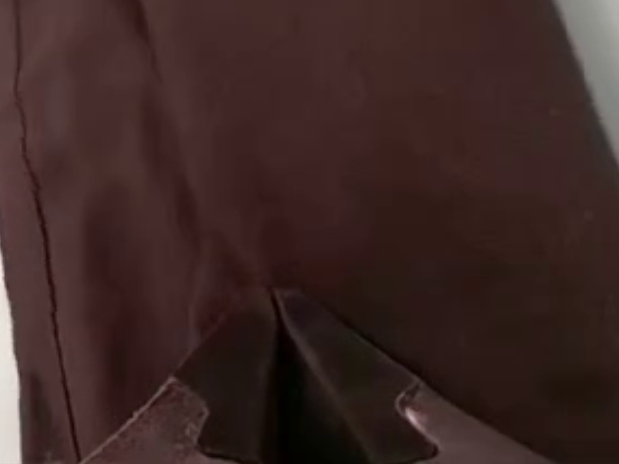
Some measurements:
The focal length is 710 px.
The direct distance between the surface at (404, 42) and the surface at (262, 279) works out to 4.5 cm.
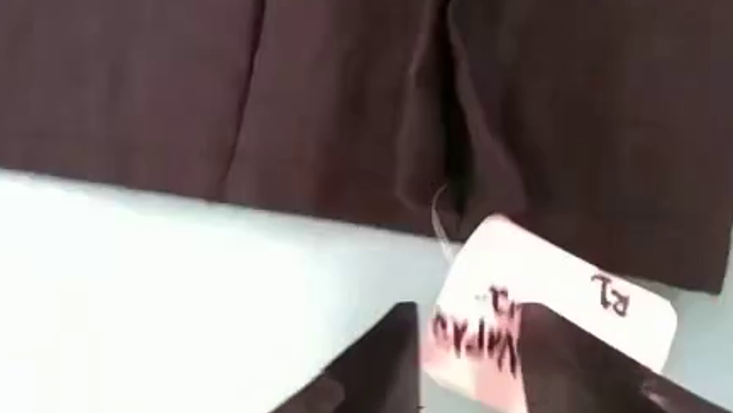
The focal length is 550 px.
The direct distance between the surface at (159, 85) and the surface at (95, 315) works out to 7.3 cm.
